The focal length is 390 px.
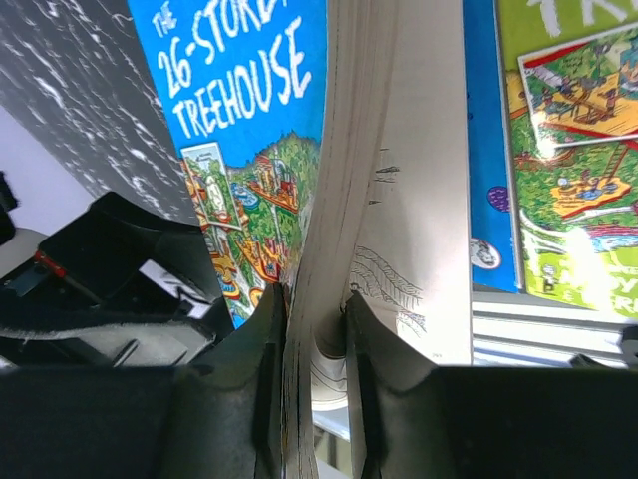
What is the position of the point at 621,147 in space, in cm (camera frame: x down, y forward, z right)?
(-3.4, 13.6, 10.6)

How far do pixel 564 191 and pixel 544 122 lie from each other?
0.107 feet

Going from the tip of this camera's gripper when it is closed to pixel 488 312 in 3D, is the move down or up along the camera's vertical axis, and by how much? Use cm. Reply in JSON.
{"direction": "down", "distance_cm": 3.1}

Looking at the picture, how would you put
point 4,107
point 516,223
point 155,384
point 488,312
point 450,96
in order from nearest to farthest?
point 155,384 < point 450,96 < point 516,223 < point 488,312 < point 4,107

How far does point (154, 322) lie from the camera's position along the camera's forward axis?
16.9 cm

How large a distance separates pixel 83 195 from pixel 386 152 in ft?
2.453

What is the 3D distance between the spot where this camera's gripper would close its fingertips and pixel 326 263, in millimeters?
34

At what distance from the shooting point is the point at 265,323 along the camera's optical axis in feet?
0.338

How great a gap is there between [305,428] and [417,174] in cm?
9.7

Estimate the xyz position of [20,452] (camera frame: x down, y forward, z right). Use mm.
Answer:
(16, 30, -23)

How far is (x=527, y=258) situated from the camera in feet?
0.641

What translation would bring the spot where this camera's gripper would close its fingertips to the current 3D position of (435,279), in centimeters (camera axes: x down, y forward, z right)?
(-0.4, 2.1, 5.1)

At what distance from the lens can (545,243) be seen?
18.3cm

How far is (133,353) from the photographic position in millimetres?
182

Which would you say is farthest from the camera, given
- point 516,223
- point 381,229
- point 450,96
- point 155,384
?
point 516,223

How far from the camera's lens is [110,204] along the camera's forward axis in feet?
0.817

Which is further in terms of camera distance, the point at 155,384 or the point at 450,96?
the point at 450,96

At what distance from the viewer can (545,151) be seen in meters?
0.152

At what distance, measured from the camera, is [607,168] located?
0.144 metres

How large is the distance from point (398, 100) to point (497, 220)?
0.087 meters

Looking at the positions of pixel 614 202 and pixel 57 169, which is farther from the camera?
pixel 57 169

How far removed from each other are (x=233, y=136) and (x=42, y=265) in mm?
154

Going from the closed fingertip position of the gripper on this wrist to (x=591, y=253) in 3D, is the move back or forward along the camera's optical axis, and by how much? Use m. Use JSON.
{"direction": "forward", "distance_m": 0.024}

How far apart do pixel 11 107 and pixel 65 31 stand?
35.7 centimetres

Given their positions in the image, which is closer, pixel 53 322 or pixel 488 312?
pixel 53 322

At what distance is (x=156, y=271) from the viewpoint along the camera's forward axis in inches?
10.13

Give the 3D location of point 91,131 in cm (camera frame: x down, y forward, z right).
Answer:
(-13.9, 47.9, -28.7)
